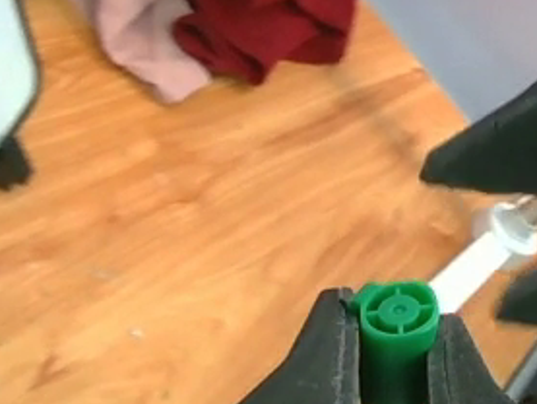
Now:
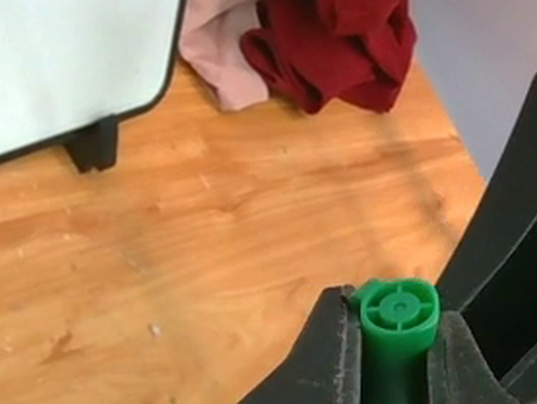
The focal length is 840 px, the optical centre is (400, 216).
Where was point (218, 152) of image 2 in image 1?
[169, 146]
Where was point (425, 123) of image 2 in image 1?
[383, 63]
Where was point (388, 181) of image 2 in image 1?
[352, 131]
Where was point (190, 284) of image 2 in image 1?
[164, 281]
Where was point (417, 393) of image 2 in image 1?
on the gripper
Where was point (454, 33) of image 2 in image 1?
out of view
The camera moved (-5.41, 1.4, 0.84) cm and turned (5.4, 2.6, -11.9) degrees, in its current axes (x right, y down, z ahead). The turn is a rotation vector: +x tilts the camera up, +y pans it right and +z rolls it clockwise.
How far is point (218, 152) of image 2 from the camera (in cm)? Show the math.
Match in image 1: (169, 146)
Lens distortion: small
With the camera's turn undone = (169, 146) rotated by (-5.4, -2.6, 11.9) degrees = (141, 174)
Parallax in x = 141 - 218 = -77 px
Pixels from centre = 141 - 400 = -259 px
Depth = (focal length * move right - pixels from centre * move ahead) / parallax = (840 * (-5.41) - (-259) * 0.84) / (-77) = (-4544.4 - (-217.56)) / (-77) = -4326.84 / (-77) = 56.2 cm
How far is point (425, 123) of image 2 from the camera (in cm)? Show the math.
Match in image 1: (383, 63)
Lens distortion: small
With the camera's turn undone = (383, 63) rotated by (-5.4, -2.6, 11.9) degrees = (369, 139)
Parallax in x = 369 - 425 = -56 px
Pixels from centre = 369 - 400 = -31 px
Depth = (focal length * move right - pixels from centre * move ahead) / parallax = (840 * (-5.41) - (-31) * 0.84) / (-56) = (-4544.4 - (-26.04)) / (-56) = -4518.36 / (-56) = 80.7 cm
